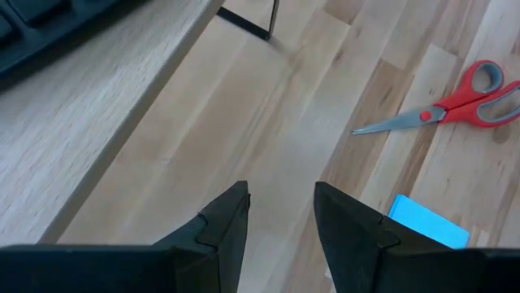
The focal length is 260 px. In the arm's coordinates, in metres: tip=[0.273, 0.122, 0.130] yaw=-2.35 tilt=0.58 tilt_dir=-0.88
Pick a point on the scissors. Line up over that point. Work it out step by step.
Scissors: pixel (455, 106)
Where the gripper would land: (263, 203)
Gap right in the image ≈ 0.204 m
Gap up in the image ≈ 0.099 m
Image right, in the arm's axes = (cos(yaw), sin(yaw)) = (cos(-2.35), sin(-2.35)) = (-0.703, -0.711)
Image up, in the arm's axes = (-sin(yaw), cos(yaw)) = (0.711, -0.703)
Move = gap right · image right + gap up · image up = 0.204 · (-0.703, -0.711) + 0.099 · (0.711, -0.703) = (-0.073, -0.215) m
Target = tip + move = (0.273, 0.122) + (-0.073, -0.215) = (0.200, -0.093) m
Distance to move = √((-0.073)² + (-0.215)²) = 0.227 m
Lined up before the move (within 0.02 m)? 0.227 ≥ 0.02, so no
